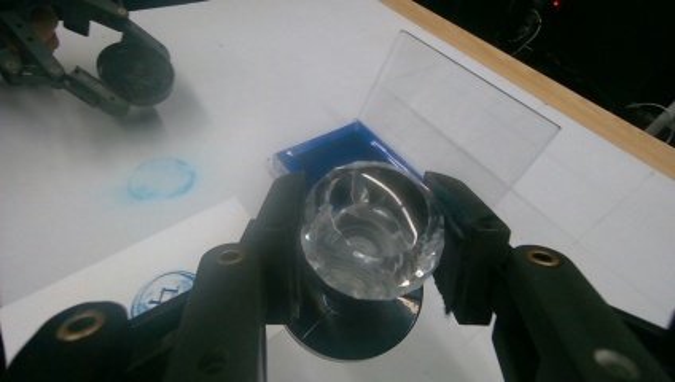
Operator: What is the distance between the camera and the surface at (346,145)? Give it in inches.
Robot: about 11.4 in
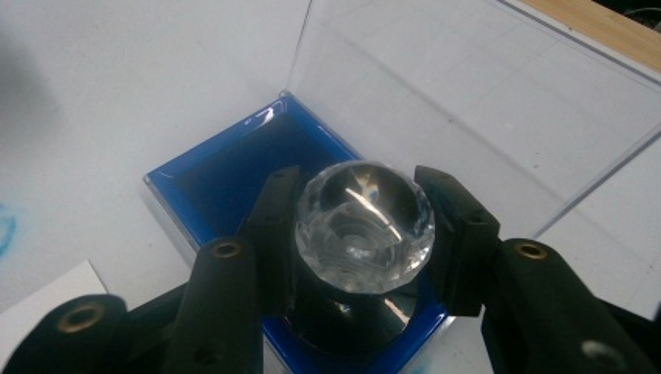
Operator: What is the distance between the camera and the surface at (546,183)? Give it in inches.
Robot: about 7.3 in
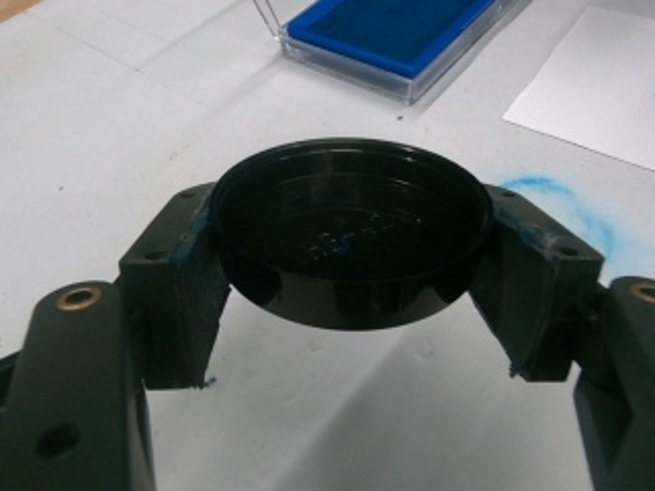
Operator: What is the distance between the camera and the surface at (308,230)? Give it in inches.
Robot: about 3.9 in
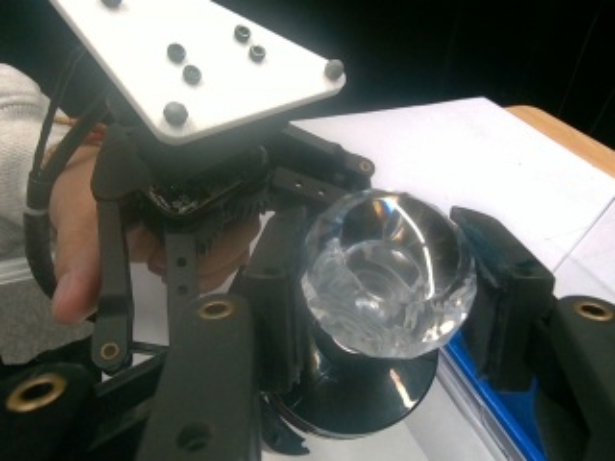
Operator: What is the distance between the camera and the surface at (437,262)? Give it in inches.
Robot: about 3.1 in
